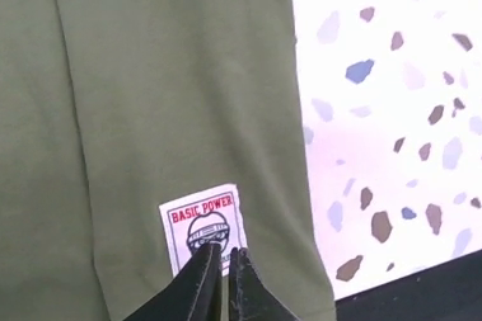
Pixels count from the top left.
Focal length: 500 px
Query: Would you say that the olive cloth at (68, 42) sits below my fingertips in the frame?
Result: no
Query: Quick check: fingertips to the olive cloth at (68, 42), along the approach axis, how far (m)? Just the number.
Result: 0.091
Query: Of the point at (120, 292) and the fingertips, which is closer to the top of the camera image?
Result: the fingertips
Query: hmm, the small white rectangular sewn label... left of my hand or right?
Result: left
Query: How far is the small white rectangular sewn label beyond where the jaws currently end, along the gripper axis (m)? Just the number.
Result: 0.061
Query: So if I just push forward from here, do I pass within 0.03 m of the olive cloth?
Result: no
